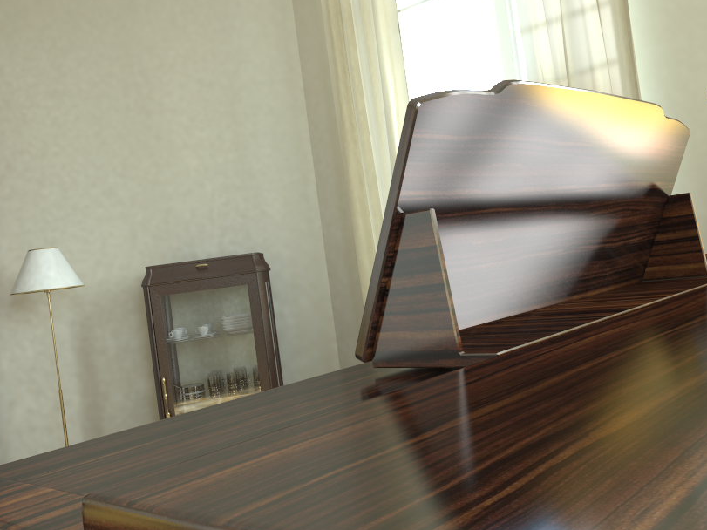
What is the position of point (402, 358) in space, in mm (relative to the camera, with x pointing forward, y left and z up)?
(752, -47, -91)

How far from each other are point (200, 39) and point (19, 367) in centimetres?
225

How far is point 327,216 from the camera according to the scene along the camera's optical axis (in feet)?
15.3

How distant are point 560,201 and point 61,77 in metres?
4.33

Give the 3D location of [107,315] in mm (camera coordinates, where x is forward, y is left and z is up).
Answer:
(4657, 1477, -306)

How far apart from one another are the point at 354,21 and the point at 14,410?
3.02m

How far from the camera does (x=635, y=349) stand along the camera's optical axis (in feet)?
1.72

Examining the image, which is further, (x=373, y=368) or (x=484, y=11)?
(x=484, y=11)

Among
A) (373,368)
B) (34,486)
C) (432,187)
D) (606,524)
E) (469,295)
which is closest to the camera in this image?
(606,524)

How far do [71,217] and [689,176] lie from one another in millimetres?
3415

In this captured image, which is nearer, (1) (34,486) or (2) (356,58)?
(1) (34,486)

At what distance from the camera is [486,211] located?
33.4 inches

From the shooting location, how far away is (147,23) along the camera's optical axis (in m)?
4.67

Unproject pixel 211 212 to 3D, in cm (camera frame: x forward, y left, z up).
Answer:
(468, 86, 32)

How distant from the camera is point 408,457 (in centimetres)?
32

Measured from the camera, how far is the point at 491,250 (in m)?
0.89

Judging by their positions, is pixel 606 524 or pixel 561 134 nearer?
pixel 606 524

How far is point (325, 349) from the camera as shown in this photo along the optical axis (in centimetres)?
472

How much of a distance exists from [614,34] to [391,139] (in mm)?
1202

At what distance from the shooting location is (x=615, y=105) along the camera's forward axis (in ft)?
3.27

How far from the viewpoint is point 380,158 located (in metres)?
4.06

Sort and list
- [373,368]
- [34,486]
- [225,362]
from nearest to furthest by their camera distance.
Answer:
[34,486]
[373,368]
[225,362]

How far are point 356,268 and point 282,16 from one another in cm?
162
